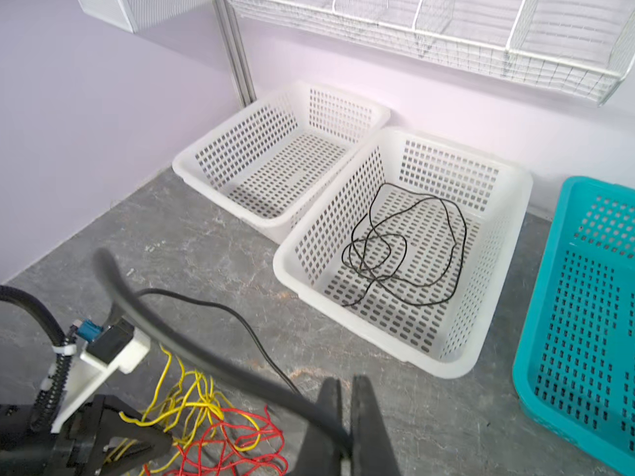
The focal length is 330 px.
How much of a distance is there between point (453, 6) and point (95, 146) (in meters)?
0.695

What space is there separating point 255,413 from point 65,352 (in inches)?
8.55

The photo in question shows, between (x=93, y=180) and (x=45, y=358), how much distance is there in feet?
1.097

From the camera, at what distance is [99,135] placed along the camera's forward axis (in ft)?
2.218

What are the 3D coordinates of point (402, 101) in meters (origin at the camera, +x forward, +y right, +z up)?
(0.627, 0.172, 0.257)

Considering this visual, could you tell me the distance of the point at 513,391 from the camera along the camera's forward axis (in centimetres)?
40.8

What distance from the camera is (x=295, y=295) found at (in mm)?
525

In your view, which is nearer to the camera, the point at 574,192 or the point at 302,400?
the point at 302,400

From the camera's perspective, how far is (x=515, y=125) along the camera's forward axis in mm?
524

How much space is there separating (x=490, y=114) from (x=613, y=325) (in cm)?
34.7

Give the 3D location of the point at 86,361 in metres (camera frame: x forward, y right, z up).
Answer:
(0.335, -0.212, -0.105)

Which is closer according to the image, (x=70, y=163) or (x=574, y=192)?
(x=574, y=192)

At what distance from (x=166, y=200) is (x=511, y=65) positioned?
2.090ft

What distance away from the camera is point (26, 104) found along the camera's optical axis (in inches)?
22.41

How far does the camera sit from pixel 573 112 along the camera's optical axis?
460 mm

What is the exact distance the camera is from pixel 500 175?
0.506m

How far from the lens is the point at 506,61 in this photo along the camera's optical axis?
0.328 m

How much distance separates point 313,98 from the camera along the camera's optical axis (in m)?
0.719

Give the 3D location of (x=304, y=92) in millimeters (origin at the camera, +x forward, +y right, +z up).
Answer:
(724, -26, 310)

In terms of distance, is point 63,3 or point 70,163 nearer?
point 63,3

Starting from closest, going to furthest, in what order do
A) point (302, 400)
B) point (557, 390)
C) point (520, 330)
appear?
point (302, 400)
point (557, 390)
point (520, 330)

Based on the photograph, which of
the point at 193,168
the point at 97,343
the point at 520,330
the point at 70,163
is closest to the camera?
the point at 97,343

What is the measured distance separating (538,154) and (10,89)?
2.861ft
